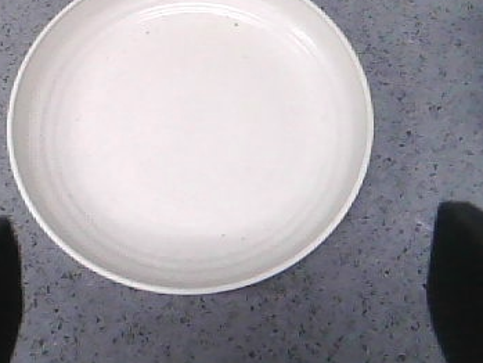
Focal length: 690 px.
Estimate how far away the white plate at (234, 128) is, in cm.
36.0
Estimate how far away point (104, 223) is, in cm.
35.4
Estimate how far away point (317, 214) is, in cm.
34.9
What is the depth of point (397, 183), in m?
0.379
